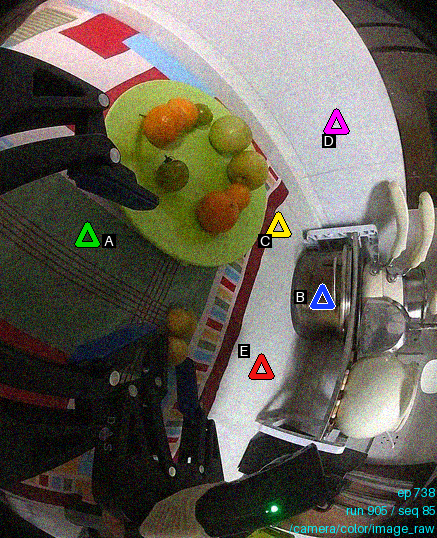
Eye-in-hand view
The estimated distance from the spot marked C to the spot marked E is 23.7cm.
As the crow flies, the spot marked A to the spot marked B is 34.3cm.
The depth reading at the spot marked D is 19.8cm.
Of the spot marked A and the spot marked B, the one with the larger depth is the spot marked B.
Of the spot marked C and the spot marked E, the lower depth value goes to the spot marked E.
